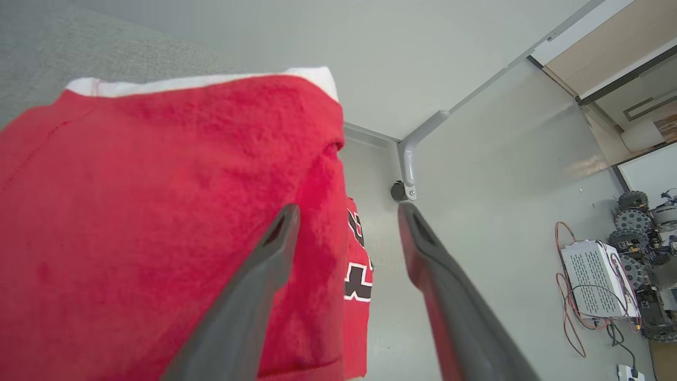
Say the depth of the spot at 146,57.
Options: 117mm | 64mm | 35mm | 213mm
213mm
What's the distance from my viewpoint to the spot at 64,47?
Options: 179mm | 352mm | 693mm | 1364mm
179mm
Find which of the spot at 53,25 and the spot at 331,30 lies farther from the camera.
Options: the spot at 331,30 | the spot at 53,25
the spot at 331,30
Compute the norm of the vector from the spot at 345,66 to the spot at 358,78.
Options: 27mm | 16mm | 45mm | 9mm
45mm
